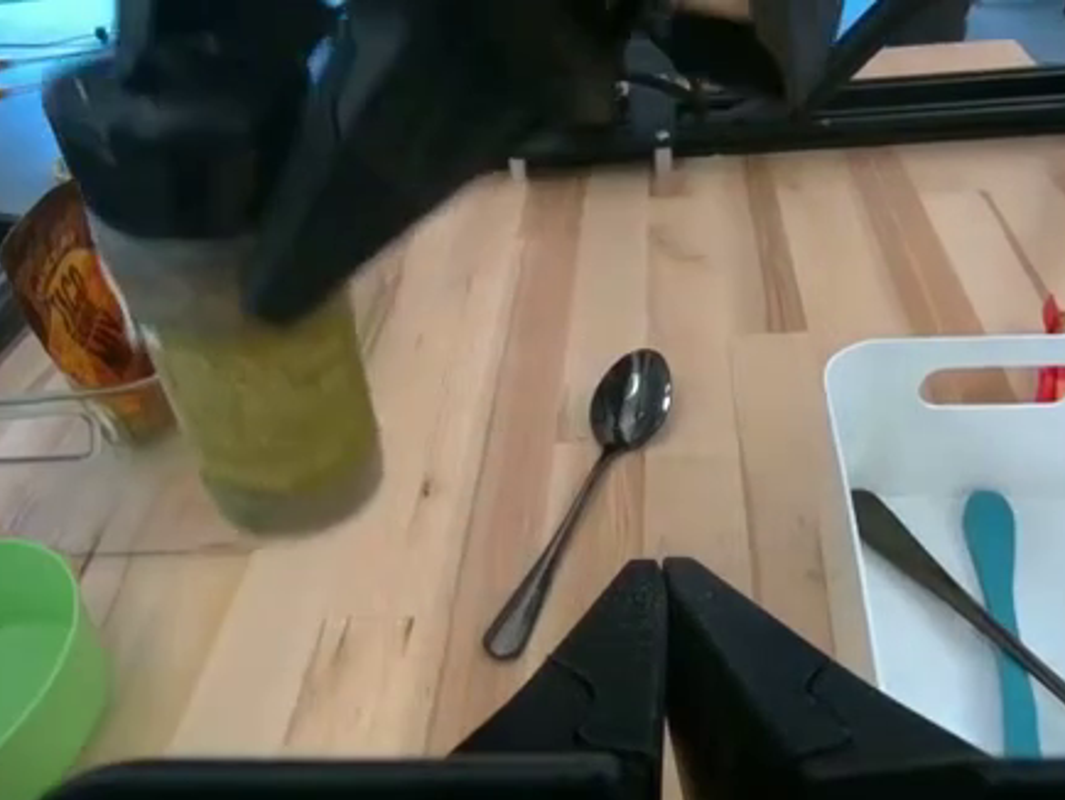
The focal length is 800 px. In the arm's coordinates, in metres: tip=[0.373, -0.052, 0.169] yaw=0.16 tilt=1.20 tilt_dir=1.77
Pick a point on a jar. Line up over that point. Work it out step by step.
Jar: pixel (273, 391)
Going straight down, the gripper lands: below the image
Error right in the image ≈ -0.081 m
Error up in the image ≈ 0.065 m
Image right, in the arm's axes = (cos(yaw), sin(yaw)) = (cos(0.16), sin(0.16)) = (0.987, 0.159)
Image up, in the arm's axes = (-sin(yaw), cos(yaw)) = (-0.159, 0.987)
Move = error right × image right + error up × image up = -0.081 × (0.987, 0.159) + 0.065 × (-0.159, 0.987) = (-0.090, 0.051) m
New position = tip + move = (0.373, -0.052) + (-0.090, 0.051) = (0.283, -0.001) m
Distance to move = √((-0.090)² + 0.051²) = 0.103 m
Lined up to begin with (within 0.02 m)? 0.103 ≥ 0.02, so no
